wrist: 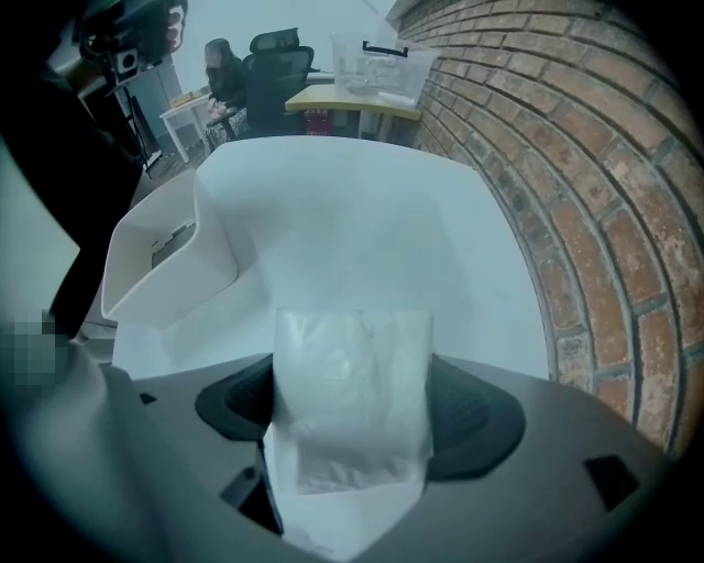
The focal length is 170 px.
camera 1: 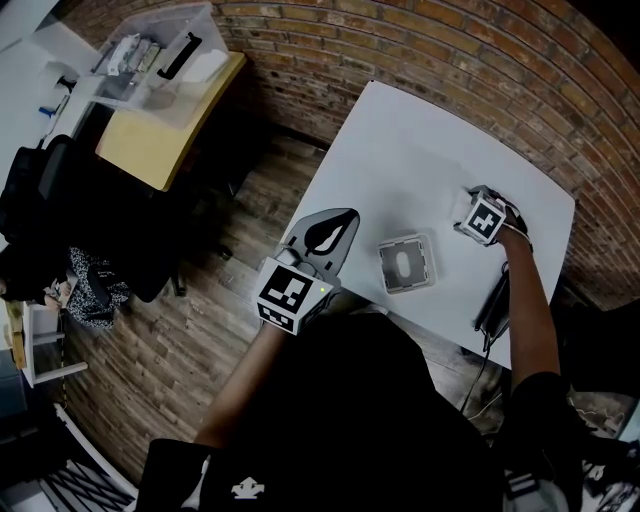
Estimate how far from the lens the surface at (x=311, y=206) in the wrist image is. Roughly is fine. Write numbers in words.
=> Twenty centimetres
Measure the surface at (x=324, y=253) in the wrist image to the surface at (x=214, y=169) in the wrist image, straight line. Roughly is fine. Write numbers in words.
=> Twenty-nine centimetres
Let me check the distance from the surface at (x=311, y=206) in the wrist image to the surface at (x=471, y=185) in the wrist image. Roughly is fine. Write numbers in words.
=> Thirty-one centimetres
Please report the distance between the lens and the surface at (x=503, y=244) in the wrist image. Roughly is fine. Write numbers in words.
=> Twenty-one centimetres
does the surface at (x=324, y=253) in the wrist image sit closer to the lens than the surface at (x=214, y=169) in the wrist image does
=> Yep
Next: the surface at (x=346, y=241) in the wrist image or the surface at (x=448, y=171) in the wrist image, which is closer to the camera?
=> The surface at (x=346, y=241) in the wrist image
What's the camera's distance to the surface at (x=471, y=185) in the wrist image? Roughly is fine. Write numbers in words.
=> Twenty-seven centimetres
